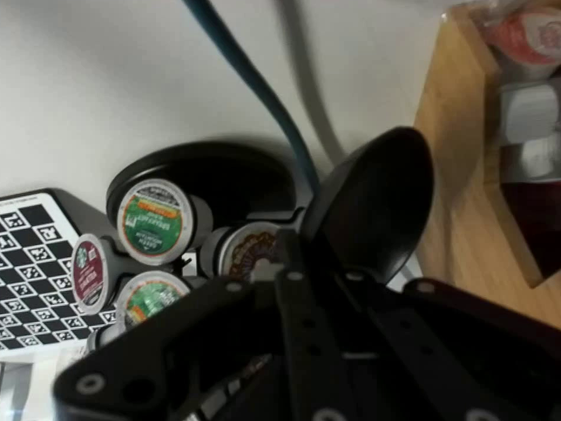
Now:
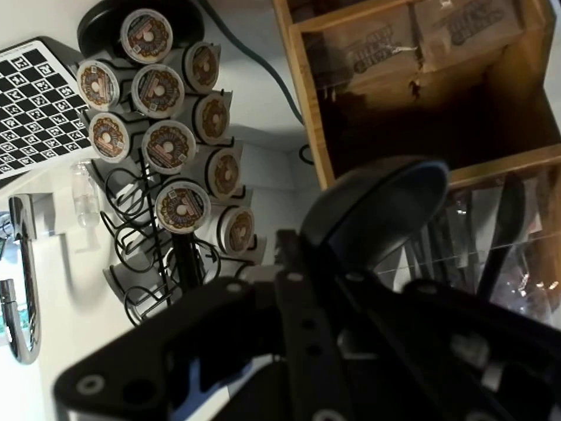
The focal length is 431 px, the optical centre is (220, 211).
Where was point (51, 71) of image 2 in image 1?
[57, 237]
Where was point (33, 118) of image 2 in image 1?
[15, 294]
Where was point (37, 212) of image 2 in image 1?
[6, 385]
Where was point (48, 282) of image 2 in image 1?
out of view
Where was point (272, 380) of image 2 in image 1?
on the gripper
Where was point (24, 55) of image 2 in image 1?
[21, 211]
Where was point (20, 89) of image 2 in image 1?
[5, 254]
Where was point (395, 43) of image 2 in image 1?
out of view
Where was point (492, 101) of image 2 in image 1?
out of view
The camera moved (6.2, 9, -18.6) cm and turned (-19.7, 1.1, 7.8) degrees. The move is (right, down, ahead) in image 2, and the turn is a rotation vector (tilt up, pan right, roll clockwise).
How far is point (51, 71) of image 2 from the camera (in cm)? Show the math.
Match in image 1: (57, 237)
Lens distortion: small
Corrected for the turn = (57, 237) rotated by (19.7, -1.1, -7.8) degrees = (37, 109)
Parallax in y = 109 − 71 = 38 px
Pixels from centre = 109 − 211 = -102 px
Depth = (focal length × move down − pixels from centre × move ahead) / parallax = (431 × 9 − (-102) × (-18.6)) / 38 = (3879 − 1897.2) / 38 = 1981.8 / 38 = 52.2 cm
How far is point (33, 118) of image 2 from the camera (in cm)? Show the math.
Match in image 1: (15, 294)
Lens distortion: small
Corrected for the turn = (15, 294) rotated by (19.7, -1.1, -7.8) degrees = (11, 172)
Parallax in y = 172 − 118 = 54 px
Pixels from centre = 172 − 211 = -39 px
Depth = (focal length × move down − pixels from centre × move ahead) / parallax = (431 × 9 − (-39) × (-18.6)) / 54 = (3879 − 725.4) / 54 = 3153.6 / 54 = 58.4 cm
